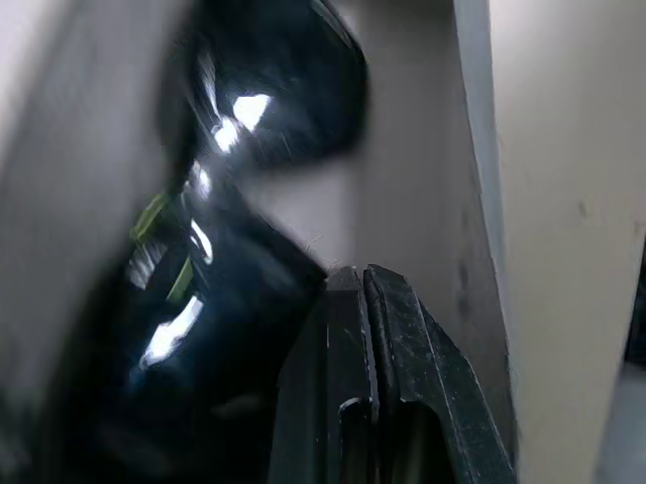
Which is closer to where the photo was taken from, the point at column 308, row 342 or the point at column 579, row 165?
point at column 308, row 342
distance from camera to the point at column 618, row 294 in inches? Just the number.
4.4
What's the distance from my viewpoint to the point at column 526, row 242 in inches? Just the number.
4.4
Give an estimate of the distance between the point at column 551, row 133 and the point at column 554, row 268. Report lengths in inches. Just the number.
1.7
